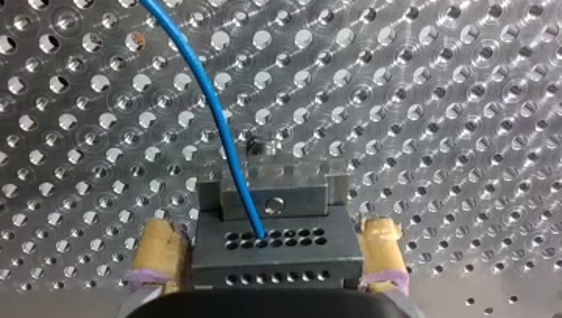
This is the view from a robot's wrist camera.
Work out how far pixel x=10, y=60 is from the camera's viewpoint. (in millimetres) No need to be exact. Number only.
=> 229
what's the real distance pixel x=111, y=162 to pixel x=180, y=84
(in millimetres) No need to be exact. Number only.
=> 61
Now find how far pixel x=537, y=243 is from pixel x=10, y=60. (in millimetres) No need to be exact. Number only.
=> 323
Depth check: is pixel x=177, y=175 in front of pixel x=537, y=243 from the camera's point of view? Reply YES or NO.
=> YES
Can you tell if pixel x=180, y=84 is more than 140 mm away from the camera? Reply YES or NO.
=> YES
